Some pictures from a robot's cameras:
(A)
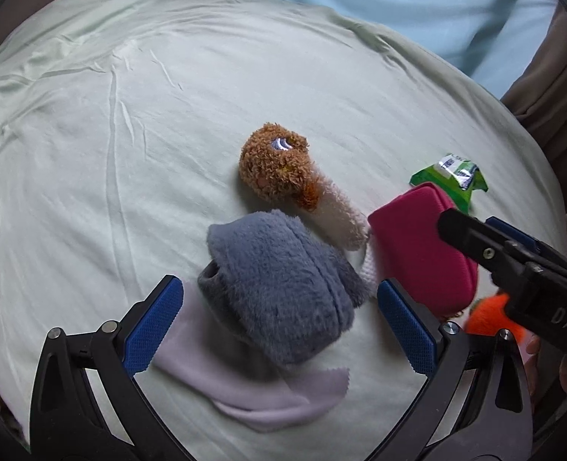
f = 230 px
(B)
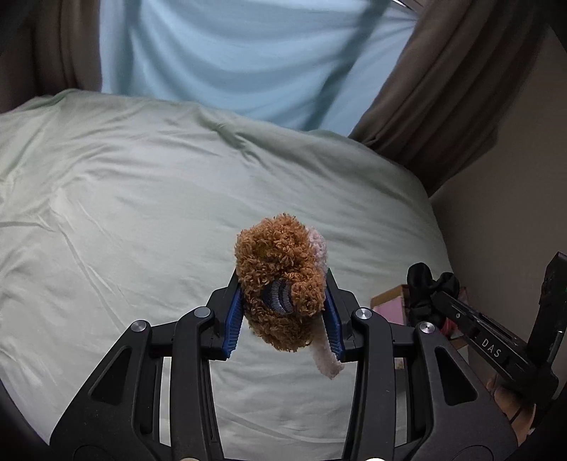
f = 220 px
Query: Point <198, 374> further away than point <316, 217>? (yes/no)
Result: No
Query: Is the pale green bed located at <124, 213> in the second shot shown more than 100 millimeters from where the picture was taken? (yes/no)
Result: Yes
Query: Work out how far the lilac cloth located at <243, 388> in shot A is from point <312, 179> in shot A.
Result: 153 millimeters
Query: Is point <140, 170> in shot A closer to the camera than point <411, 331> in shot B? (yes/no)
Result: No
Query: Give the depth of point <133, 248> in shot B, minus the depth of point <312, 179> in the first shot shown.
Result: 167 millimeters
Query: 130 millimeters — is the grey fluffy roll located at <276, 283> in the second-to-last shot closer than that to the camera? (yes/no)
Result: Yes
